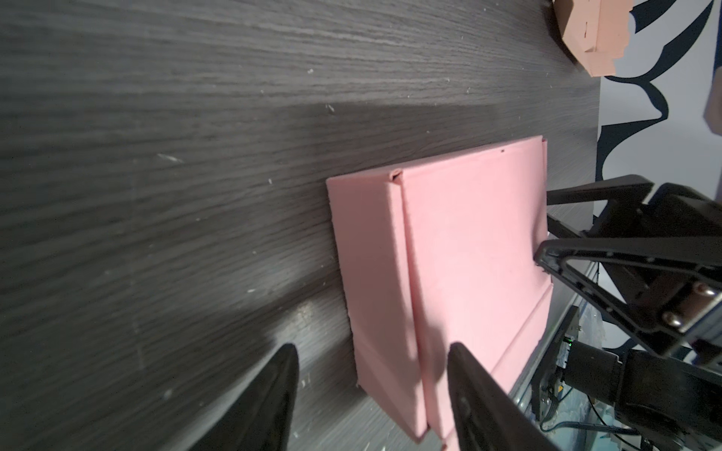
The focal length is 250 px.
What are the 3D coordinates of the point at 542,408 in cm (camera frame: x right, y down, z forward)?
(22.9, 24.1, 33.7)

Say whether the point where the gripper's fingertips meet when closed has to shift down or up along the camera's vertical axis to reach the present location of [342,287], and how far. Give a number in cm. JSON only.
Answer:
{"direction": "up", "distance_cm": 1.8}

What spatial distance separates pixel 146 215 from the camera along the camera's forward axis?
74 mm

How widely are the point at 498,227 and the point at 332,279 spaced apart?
0.287 ft

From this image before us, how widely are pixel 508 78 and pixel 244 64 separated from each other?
8.55 inches

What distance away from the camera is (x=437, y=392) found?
0.098 metres

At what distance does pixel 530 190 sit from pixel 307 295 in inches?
5.70

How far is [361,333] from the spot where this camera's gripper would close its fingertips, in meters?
0.026

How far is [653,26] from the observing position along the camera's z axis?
43.5cm

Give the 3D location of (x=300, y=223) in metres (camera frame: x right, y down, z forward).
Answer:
(-0.029, 0.003, 0.106)

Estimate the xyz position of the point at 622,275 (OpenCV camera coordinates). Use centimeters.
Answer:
(18.2, 4.1, 18.2)

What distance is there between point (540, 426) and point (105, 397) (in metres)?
0.460

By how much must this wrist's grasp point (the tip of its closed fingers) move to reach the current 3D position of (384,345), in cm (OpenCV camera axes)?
(0.7, 0.1, 1.3)

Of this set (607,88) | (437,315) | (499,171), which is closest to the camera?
(437,315)

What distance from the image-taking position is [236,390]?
9.5cm

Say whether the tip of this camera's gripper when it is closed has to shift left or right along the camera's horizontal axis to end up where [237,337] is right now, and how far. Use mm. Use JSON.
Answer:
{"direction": "left", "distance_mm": 49}

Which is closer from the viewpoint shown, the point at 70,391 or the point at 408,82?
the point at 70,391

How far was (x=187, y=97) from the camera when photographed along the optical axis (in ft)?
0.256

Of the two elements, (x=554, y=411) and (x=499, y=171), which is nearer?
(x=499, y=171)

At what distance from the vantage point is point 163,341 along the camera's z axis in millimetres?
79

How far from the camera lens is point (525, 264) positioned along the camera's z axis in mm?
158

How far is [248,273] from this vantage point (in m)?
0.094

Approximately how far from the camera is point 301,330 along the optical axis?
0.110 m

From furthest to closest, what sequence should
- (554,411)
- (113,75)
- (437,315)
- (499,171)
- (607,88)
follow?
(607,88), (554,411), (499,171), (437,315), (113,75)

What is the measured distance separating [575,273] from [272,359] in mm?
171

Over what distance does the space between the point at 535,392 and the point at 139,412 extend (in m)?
0.414
